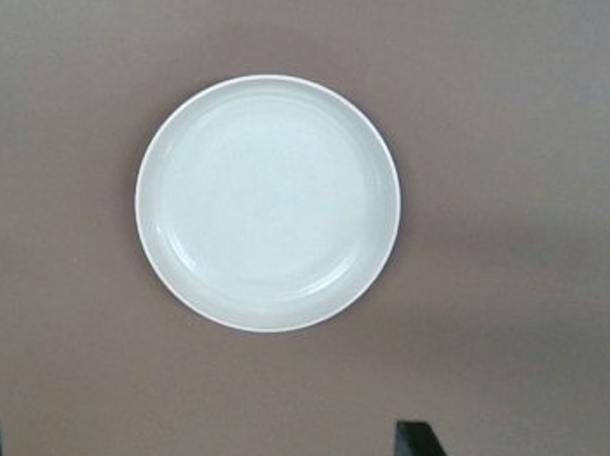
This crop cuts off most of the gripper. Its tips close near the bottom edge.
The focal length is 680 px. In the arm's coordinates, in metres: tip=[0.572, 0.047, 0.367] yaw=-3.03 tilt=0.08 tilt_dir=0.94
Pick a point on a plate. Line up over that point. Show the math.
Plate: at (269, 180)
Where the gripper would land: (255, 184)
Offset right in the image ~ 0.011 m
Offset up in the image ~ 0.004 m
Image right, in the arm's axes = (cos(yaw), sin(yaw)) = (cos(-3.03), sin(-3.03)) = (-0.994, -0.111)
Image up, in the arm's axes = (-sin(yaw), cos(yaw)) = (0.111, -0.994)
Move = offset right * image right + offset up * image up = 0.011 * (-0.994, -0.111) + 0.004 * (0.111, -0.994) = (-0.010, -0.005) m
Target = tip + move = (0.572, 0.047) + (-0.010, -0.005) = (0.562, 0.042) m
Distance to move = sqrt((-0.010)**2 + (-0.005)**2) = 0.011 m
Already lined up (within 0.02 m)? 0.011 < 0.02, so yes
